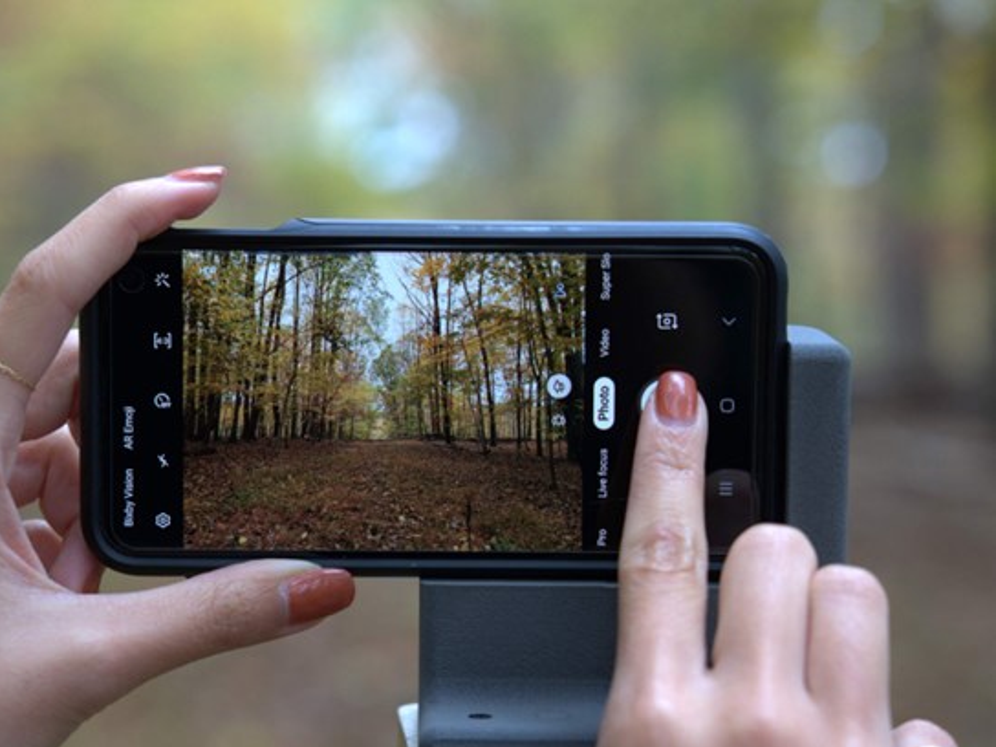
* **the black phone case end-to-end length (mm):** 157
* **object width the smartphone (mm):** 77
* **width across the black phone case (mm):** 79
* **d(the black phone case at (422,240), the smartphone at (422,390)) (mm):** 34
* **the smartphone longest visible dimension (mm):** 156
